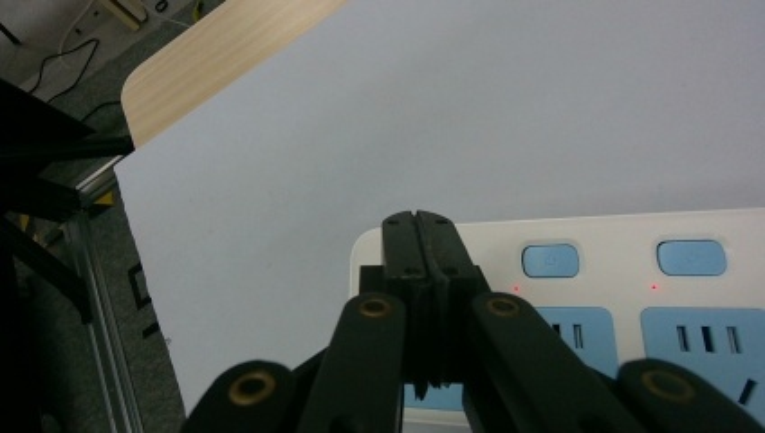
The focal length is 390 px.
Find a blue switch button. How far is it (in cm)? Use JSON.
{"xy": [690, 257], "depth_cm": 12.4}
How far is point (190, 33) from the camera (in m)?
0.306
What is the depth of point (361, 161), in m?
0.203
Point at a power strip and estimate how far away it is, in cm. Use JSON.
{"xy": [663, 269], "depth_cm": 12.6}
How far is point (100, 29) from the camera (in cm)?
154.1
